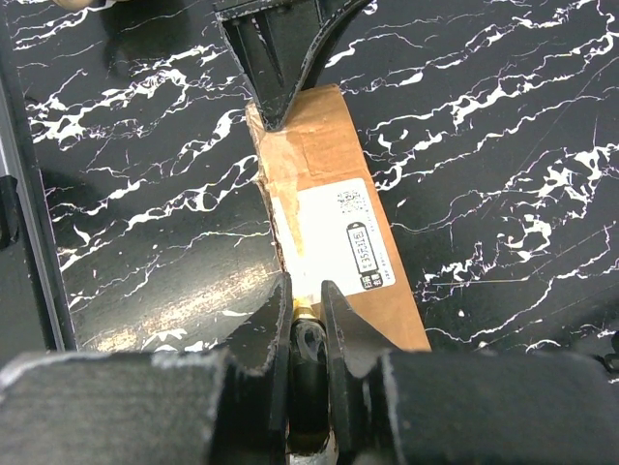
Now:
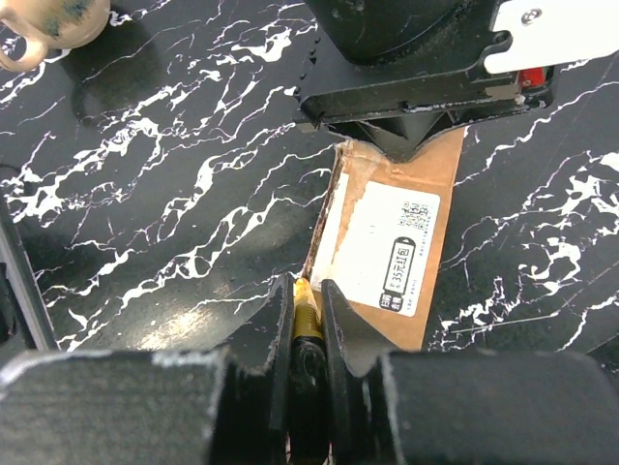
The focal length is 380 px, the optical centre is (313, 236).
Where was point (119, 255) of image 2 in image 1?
[131, 183]
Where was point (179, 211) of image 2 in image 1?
[195, 152]
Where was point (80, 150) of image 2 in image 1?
[109, 88]
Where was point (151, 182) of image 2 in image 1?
[172, 124]
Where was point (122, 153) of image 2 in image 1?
[148, 96]
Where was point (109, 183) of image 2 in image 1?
[132, 120]
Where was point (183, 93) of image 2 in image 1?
[213, 53]
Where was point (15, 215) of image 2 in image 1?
[36, 136]
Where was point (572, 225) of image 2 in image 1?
[546, 206]
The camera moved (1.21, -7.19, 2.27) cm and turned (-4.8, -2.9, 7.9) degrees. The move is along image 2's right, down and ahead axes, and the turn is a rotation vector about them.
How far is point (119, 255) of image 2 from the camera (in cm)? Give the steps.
Match in image 1: (131, 183)
Lens distortion: small
Without the rotation = (131, 183) rotated by (4.8, 2.9, -7.9) degrees = (144, 176)
Parallax in y = 176 − 255 = -79 px
Pixels from centre = 176 − 236 = -60 px
Depth = (focal length × move down − pixels from centre × move ahead) ÷ parallax = (380 × (-7.19) − (-60) × 2.27) ÷ (-79) = (-2732.2 − (-136.2)) ÷ (-79) = -2596 ÷ (-79) = 32.9 cm
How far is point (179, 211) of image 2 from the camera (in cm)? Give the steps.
Match in image 1: (195, 152)
Lens distortion: small
Without the rotation = (195, 152) rotated by (4.8, 2.9, -7.9) degrees = (201, 136)
Parallax in y = 136 − 211 = -75 px
Pixels from centre = 136 − 236 = -100 px
Depth = (focal length × move down − pixels from centre × move ahead) ÷ parallax = (380 × (-7.19) − (-100) × 2.27) ÷ (-75) = (-2732.2 − (-227)) ÷ (-75) = -2505.2 ÷ (-75) = 33.4 cm
